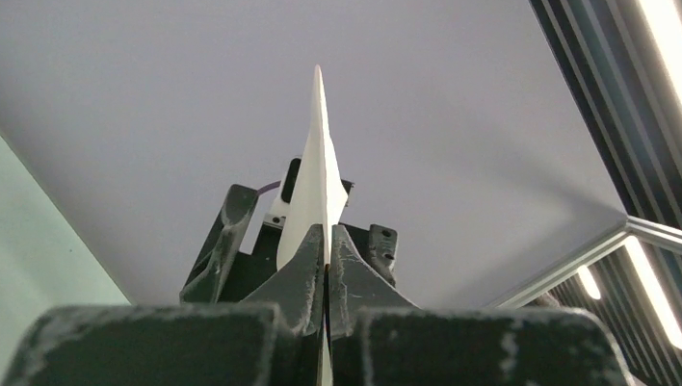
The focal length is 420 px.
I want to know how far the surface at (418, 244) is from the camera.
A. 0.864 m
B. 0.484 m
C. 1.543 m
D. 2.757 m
A. 0.864 m
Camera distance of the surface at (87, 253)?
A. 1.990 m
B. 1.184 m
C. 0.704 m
C. 0.704 m
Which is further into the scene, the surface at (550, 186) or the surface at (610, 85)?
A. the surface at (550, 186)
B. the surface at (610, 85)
B. the surface at (610, 85)
